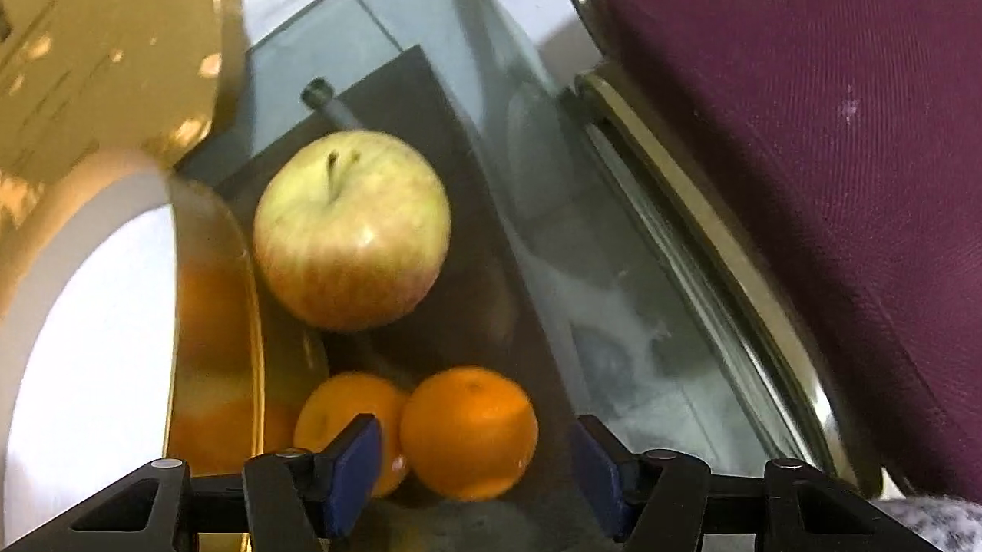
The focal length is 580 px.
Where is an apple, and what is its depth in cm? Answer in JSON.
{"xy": [355, 221], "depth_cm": 19.3}
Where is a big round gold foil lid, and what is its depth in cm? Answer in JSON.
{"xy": [81, 24], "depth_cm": 30.3}
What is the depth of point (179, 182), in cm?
23.0
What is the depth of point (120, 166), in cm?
29.9
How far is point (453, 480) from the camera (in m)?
0.176
